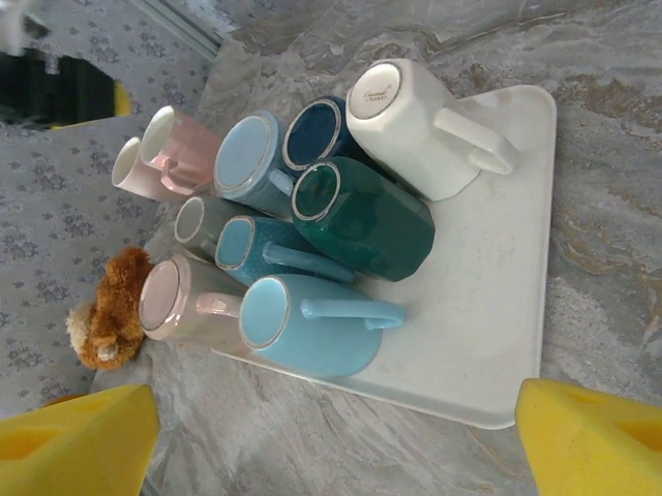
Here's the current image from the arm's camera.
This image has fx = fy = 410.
Measure the straight-line distance from the spot at pixel (542,305) to the spot at pixel (342,147). (in centimetres) Leave out the unit. 19.5
Okay, how far behind the spot at pixel (423,96) does the spot at pixel (491,112) sit in centimetres? Leave out the unit. 7.4
Can you tell how far the spot at pixel (148,178) is from the camera in centimetres? Leave out the unit. 59.0
nearer the camera? the spot at pixel (167,243) or the spot at pixel (342,147) spot at pixel (342,147)
What distance separates the spot at pixel (542,305) from the camera in centimetres? Leave out the unit. 27.3
Need depth of the spot at pixel (79,445) from the camera. (in centimetres) Leave out the unit. 6.7
Let me check the distance from the spot at pixel (491,112) to the spot at pixel (167,243). (in centimetres) Leave out the unit. 53.0
